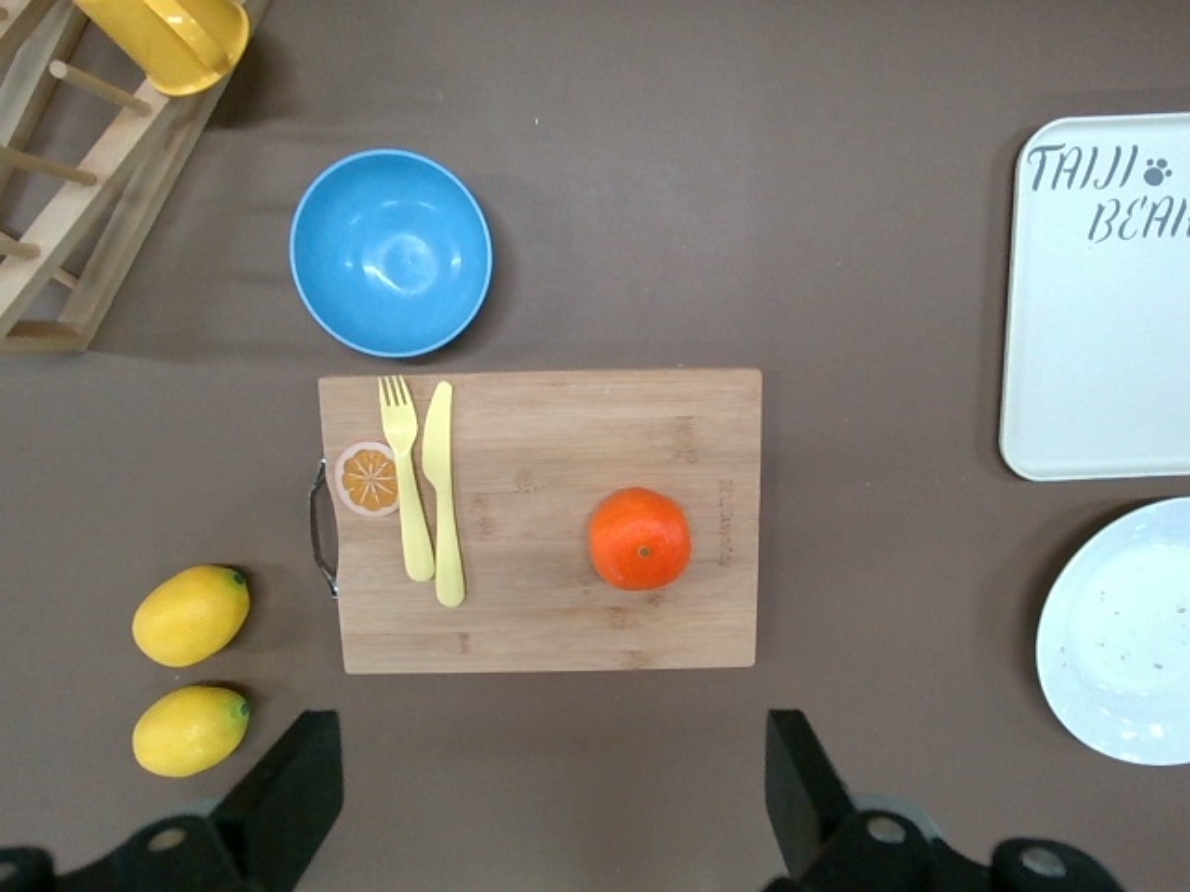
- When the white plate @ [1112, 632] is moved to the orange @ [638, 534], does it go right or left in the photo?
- Left.
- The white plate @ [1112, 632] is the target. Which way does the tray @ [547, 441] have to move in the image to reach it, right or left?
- Right.
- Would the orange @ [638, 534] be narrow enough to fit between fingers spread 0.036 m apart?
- No.
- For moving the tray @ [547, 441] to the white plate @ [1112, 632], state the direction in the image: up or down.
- Down.
